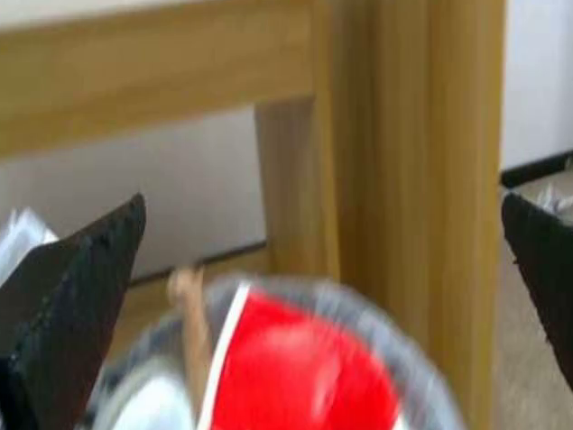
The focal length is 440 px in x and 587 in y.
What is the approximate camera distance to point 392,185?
560 mm

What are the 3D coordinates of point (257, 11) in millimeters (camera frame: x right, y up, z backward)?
(-30, 160, -452)

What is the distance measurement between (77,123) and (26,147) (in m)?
0.05

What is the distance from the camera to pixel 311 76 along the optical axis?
0.48m

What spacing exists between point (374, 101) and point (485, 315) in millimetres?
244

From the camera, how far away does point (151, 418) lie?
0.697 feet

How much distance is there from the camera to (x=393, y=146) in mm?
538

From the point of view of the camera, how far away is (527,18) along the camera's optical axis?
3.883ft

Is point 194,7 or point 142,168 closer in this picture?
point 194,7

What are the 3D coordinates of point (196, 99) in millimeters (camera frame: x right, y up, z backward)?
(-93, 90, -450)

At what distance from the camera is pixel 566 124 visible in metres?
1.30

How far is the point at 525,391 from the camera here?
712mm

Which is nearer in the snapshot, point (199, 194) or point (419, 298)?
point (419, 298)

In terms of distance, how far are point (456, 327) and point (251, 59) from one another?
0.31 meters

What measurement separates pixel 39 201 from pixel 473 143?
2.754 ft

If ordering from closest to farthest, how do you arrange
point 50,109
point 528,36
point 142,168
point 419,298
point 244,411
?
point 244,411, point 50,109, point 419,298, point 142,168, point 528,36

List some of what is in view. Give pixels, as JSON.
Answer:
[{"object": "red carton", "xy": [290, 403]}]

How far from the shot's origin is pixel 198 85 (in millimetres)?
449
